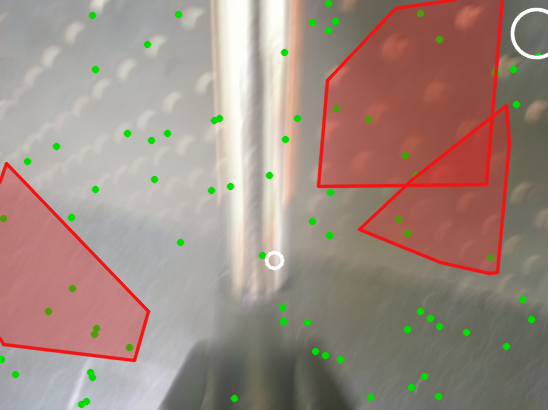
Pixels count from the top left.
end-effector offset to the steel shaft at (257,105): 0 centimetres to the right, 5 centimetres up and 0 centimetres back
